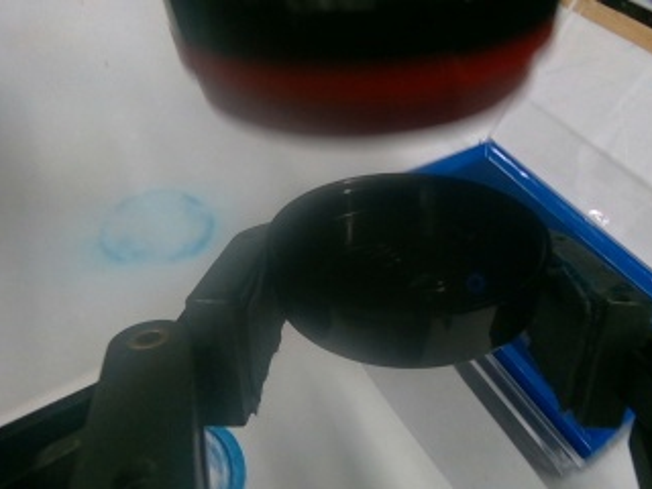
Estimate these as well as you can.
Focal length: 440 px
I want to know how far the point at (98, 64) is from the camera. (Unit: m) 0.29
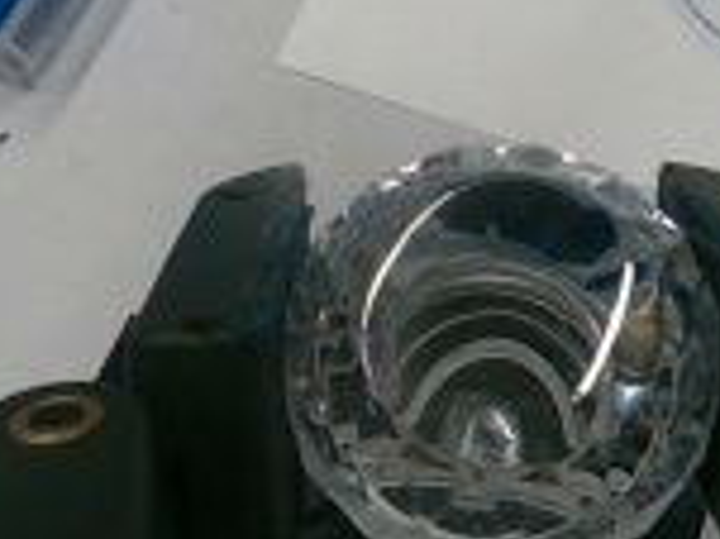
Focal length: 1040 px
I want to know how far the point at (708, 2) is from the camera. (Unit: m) 0.17
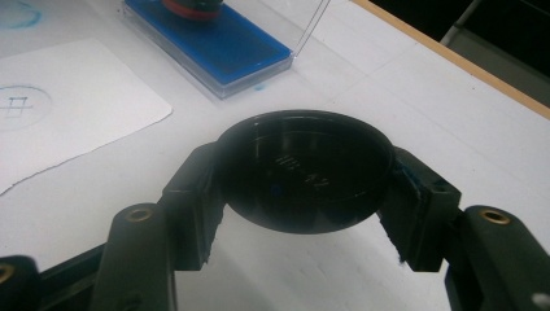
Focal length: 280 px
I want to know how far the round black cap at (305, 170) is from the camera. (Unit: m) 0.08
